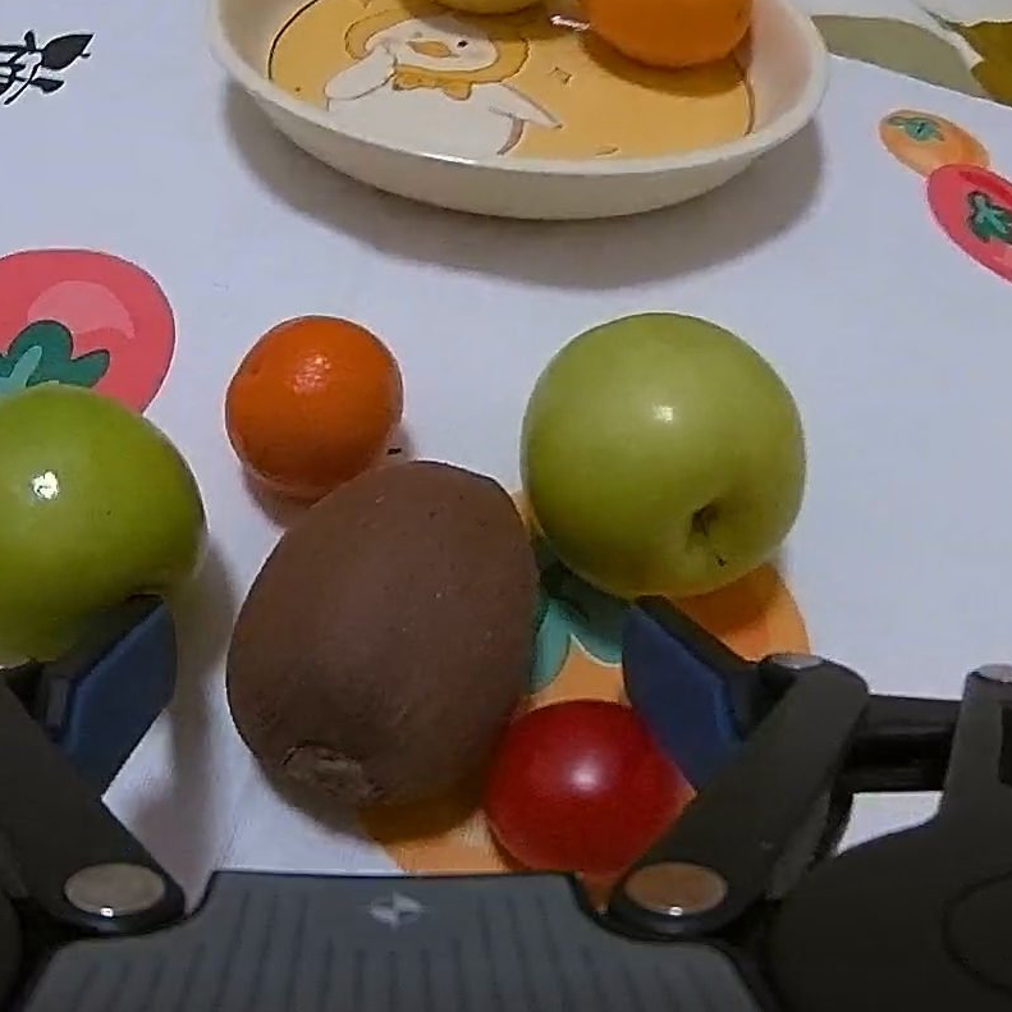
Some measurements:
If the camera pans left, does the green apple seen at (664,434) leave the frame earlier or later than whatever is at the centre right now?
earlier

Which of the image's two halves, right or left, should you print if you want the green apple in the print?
right

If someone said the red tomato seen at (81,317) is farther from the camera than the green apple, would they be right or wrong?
right

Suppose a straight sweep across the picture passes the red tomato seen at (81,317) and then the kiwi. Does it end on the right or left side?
right

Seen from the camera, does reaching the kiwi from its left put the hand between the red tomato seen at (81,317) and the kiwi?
yes

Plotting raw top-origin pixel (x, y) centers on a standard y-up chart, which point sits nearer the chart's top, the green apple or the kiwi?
the kiwi

